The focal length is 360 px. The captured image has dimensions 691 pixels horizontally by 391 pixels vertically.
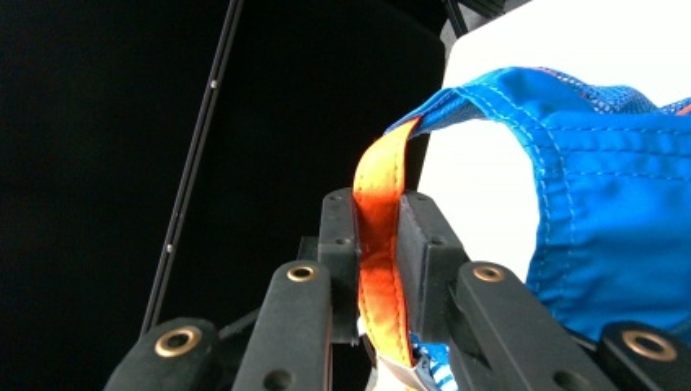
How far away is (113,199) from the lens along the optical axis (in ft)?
3.376

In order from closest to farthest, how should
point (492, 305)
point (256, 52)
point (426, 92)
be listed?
point (492, 305), point (256, 52), point (426, 92)

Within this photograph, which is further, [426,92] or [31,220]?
[426,92]

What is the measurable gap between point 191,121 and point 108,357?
0.759 m

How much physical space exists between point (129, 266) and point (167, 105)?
0.501 m

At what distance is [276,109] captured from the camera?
1253mm

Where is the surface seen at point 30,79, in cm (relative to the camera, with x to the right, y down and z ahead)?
(-82.8, -30.6, 92.6)

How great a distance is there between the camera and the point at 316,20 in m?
1.309

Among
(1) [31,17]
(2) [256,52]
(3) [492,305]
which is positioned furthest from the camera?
(2) [256,52]

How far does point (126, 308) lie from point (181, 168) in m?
0.456

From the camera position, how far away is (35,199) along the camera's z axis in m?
0.949

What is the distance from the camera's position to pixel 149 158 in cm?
106.3

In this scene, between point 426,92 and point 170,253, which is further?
point 426,92

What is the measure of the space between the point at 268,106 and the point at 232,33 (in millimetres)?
255

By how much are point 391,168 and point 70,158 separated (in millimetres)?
1164

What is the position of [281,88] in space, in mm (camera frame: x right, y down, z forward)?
(-227, -378, 1258)

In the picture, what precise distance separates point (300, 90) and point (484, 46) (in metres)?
0.799

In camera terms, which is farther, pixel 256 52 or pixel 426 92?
pixel 426 92

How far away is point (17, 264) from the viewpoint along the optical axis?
0.943m

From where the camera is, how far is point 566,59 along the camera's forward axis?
460 millimetres

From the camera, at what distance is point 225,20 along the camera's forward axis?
3.707 ft

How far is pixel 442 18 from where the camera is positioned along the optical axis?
1641 mm

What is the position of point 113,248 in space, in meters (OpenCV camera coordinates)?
(-0.683, 0.158, 1.038)
